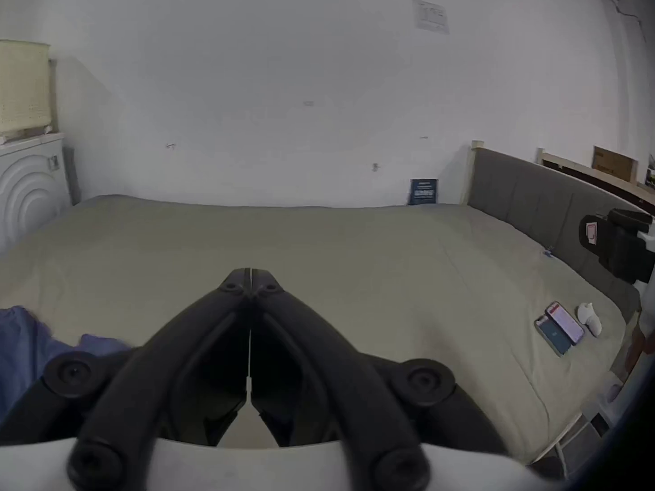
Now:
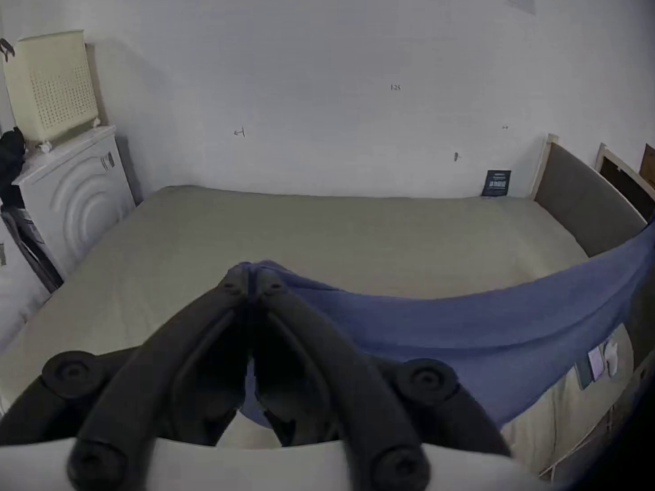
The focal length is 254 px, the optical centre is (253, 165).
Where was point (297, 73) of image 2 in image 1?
[221, 92]
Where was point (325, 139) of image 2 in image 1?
[246, 151]
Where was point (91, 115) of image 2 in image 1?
[44, 121]
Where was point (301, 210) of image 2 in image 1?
[222, 214]
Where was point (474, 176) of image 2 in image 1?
[396, 186]
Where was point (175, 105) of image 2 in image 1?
[117, 119]
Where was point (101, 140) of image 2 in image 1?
[50, 142]
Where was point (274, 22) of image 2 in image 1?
[205, 49]
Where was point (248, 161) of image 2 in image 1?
[177, 173]
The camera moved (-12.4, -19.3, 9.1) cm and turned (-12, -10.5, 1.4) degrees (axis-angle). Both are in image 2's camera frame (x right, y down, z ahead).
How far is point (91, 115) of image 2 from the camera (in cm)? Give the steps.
Same point in image 1: (44, 121)
Lens distortion: too large to triangulate
Depth ≈ 105.4 cm
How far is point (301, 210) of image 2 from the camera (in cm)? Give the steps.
Same point in image 1: (222, 214)
Lens distortion: small
Corrected for the turn = (222, 214) rotated by (12, 10.5, -1.4) degrees = (270, 160)
Shift in y = 160 - 210 = -50 px
Pixels from centre = 160 - 165 = -5 px
Depth = (focal length * move down - pixels from centre * move ahead) / shift = (254 * (-19.3) - (-5) * 9.1) / (-50) = (-4902.2 - (-45.5)) / (-50) = -4856.7 / (-50) = 97.1 cm
